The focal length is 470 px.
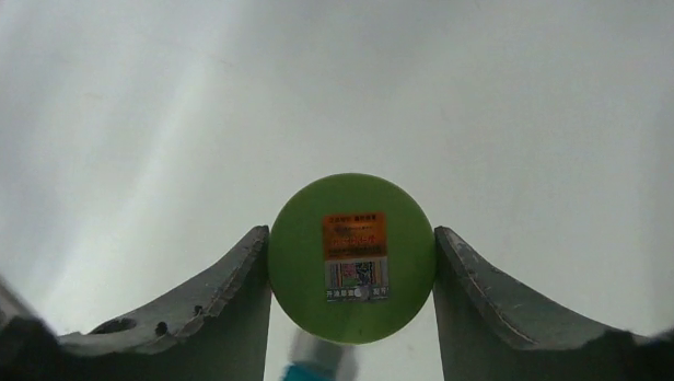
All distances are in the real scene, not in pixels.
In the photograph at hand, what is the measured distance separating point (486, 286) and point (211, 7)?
423 millimetres

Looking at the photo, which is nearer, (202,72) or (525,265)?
(525,265)

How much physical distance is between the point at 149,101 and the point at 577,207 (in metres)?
0.386

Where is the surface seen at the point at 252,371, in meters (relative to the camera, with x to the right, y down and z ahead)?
(-0.021, 0.045, 0.119)

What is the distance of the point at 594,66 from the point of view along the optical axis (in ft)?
0.978

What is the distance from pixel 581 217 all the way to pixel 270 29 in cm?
29.1

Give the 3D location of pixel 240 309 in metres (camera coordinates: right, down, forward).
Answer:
(-0.022, 0.027, 0.106)

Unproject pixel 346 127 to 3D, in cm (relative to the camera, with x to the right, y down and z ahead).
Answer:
(0.8, -4.9, 36.8)

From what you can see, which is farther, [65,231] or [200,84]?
[65,231]

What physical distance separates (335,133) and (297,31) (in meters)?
0.100

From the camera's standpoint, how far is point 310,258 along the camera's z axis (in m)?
0.134

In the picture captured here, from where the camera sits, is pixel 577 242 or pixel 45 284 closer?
pixel 577 242

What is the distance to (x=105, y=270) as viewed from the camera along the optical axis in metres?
0.456

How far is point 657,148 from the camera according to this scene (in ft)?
0.909

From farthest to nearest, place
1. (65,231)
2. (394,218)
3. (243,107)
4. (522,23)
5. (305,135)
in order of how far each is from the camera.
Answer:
1. (65,231)
2. (243,107)
3. (305,135)
4. (522,23)
5. (394,218)

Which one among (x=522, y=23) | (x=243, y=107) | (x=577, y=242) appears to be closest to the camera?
(x=577, y=242)

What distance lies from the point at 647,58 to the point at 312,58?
24.1 cm

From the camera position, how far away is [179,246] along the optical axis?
1.383 ft

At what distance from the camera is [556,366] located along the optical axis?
2.32 inches

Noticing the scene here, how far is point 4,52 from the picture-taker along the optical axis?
57.2cm

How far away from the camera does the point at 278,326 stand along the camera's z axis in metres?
0.370

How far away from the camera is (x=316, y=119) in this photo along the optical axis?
380 millimetres
